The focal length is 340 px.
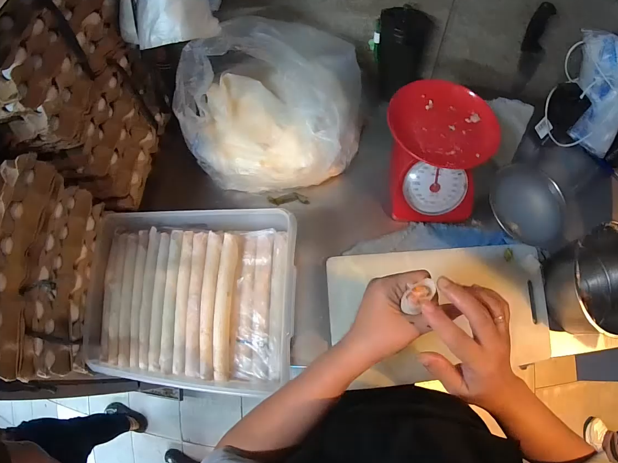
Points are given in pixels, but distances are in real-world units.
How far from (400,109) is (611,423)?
1703 millimetres

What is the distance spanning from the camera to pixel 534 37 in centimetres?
47.6

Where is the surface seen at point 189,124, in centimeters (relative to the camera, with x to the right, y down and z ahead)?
(-21.1, -18.4, 53.9)

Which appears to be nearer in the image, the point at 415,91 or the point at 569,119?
the point at 415,91

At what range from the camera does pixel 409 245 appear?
54.2cm

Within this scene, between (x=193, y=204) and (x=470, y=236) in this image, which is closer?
(x=470, y=236)

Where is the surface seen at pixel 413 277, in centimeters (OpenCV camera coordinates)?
(9.8, 4.3, 30.6)

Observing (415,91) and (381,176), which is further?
(381,176)

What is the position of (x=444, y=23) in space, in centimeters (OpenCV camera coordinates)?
(23.5, -41.1, 52.3)

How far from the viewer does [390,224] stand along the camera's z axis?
563 mm

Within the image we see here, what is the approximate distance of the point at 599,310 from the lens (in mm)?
446

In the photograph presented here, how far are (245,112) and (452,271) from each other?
0.442 meters

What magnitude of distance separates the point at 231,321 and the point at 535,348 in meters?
0.496

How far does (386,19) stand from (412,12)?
4.7 cm

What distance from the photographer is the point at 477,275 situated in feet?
1.619

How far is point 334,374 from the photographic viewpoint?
0.307m

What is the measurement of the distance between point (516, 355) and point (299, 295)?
0.386 m

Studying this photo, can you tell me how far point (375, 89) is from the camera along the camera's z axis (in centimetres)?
66.2

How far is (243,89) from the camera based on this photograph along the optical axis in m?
0.557

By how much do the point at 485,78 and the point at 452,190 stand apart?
0.332 m

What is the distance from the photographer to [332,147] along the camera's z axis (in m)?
0.528
